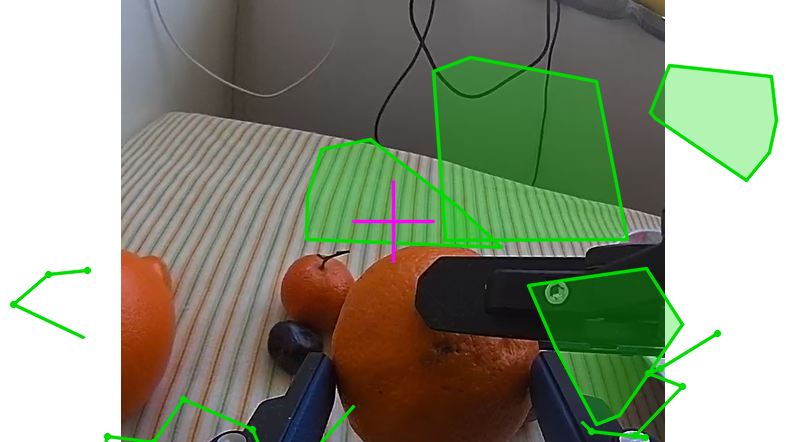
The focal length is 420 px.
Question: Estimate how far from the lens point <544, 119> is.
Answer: 0.513 metres

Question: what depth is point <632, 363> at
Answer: 0.214 metres

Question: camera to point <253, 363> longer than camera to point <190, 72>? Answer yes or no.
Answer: No

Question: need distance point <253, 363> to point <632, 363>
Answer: 0.215 metres

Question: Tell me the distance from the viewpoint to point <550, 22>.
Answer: 0.424 metres

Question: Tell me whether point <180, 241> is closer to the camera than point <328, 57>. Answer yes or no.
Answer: Yes

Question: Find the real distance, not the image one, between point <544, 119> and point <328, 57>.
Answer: 0.286 metres

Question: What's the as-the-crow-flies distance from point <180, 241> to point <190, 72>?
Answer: 0.256 metres

